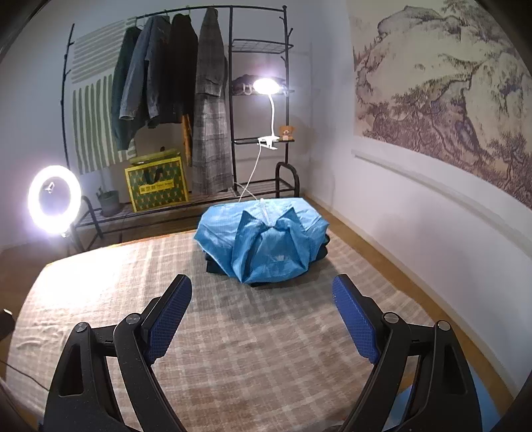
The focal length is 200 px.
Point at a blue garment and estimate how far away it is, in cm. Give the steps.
Position in the image: (265, 240)
Edges: (200, 244), (324, 237)
Span in the image = sqrt((324 - 200)**2 + (244 - 237)**2) = 124 px
Real span ~ 28.7 cm
Depth = focal length * real span / span in the image = 200 * 28.7 / 124 = 46.3 cm
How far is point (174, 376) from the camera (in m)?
0.25
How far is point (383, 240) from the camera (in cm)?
100.4
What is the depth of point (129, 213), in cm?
102.4
